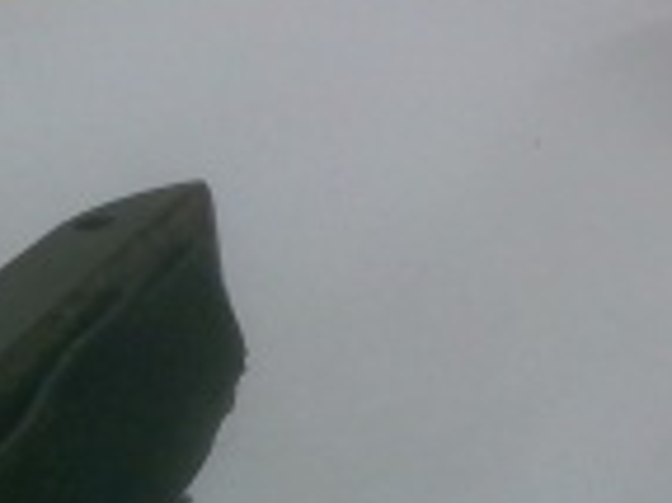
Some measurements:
**Question:** camera to the spot at (599, 213) distance pls
**Answer:** 267 millimetres

**Question:** In this picture, how far from the camera is the spot at (336, 152)?
**Answer:** 298 millimetres

**Question:** Please tell me the depth of the spot at (500, 185) as seen from the camera.
**Answer:** 279 millimetres

**Question:** how far away is the spot at (599, 213) from the spot at (256, 477)
**Answer:** 117 millimetres

**Question:** Camera-to-spot at (312, 392) range?
**Answer:** 219 millimetres

**Question:** checking depth order, the spot at (561, 63) or the spot at (500, 237) nearer the camera?
**Answer:** the spot at (500, 237)

